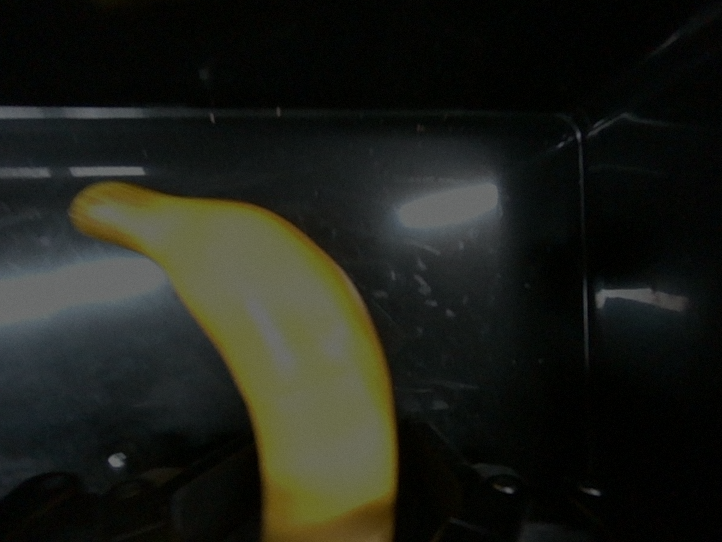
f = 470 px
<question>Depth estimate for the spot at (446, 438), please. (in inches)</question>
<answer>~5.8 inches.</answer>
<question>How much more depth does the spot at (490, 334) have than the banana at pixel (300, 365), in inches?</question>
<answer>~1.4 inches.</answer>
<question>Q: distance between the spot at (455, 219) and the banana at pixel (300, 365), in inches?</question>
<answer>~2.7 inches.</answer>
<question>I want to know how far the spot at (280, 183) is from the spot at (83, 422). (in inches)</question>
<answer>~3.7 inches.</answer>
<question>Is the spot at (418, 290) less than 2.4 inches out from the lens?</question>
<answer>No.</answer>
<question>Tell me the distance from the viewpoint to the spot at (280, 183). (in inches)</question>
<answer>~5.7 inches.</answer>
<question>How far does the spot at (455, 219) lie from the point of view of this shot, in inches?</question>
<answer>~5.9 inches.</answer>
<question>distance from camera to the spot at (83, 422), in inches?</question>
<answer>~5.5 inches.</answer>
